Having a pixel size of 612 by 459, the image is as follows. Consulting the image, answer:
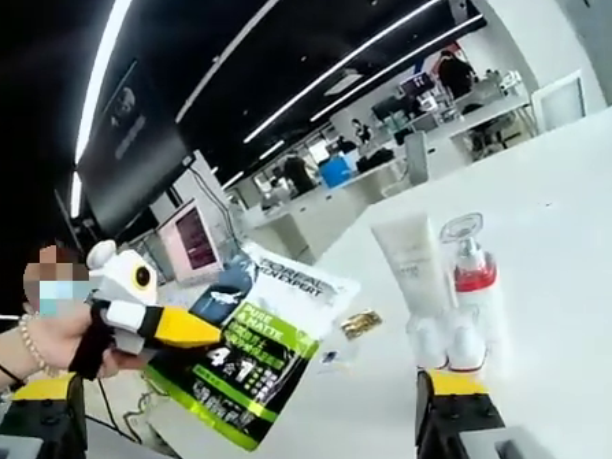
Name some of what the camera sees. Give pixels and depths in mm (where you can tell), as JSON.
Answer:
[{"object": "green-and-white sachet", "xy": [247, 367], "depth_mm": 183}, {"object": "red-collared pump bottle", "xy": [473, 278], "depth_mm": 203}, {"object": "desk", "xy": [581, 276]}, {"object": "white tube", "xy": [414, 265], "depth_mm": 241}]

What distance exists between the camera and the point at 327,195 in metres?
2.962

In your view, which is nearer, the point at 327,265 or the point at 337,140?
the point at 327,265

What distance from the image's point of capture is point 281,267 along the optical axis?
24.8 cm

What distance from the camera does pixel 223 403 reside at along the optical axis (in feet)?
0.536

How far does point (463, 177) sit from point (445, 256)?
0.821 meters

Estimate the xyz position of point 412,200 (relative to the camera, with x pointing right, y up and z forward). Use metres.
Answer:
(0.390, 0.106, 1.000)

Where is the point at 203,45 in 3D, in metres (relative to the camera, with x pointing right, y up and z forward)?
(-0.991, 2.017, 2.539)

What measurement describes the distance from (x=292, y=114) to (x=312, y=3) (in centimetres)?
289.2

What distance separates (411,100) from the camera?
4622mm

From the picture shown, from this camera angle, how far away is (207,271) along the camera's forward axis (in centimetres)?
83.2

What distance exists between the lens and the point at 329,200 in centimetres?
296.7

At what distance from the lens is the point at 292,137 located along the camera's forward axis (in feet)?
18.432

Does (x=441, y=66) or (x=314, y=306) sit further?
(x=441, y=66)

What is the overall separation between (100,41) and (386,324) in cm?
229.5

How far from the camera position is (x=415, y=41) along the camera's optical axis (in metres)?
4.911

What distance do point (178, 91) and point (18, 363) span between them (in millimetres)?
3651

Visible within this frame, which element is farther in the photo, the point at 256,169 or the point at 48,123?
the point at 256,169
